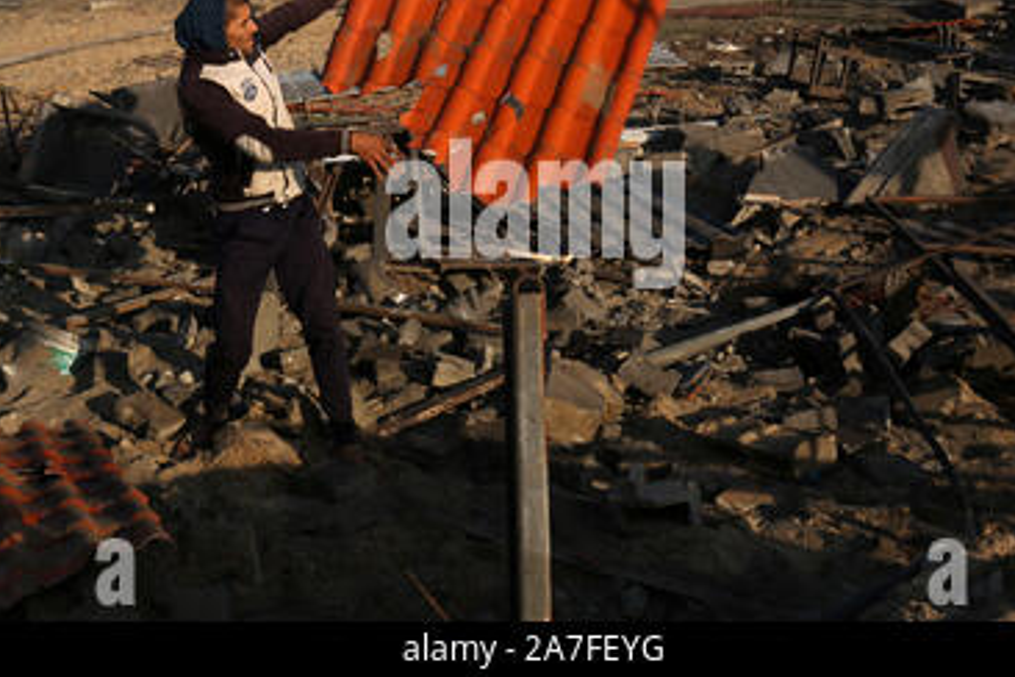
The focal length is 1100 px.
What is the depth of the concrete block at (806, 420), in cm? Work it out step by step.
Edge pixels: (782, 421), (836, 418)
Actual size: about 23.7 cm
Size in pixels = sqrt((836 - 782)^2 + (421 - 418)^2) = 54 px
Depth = focal length * actual size / size in pixels = 1100 * 23.7 / 54 = 482.8 cm
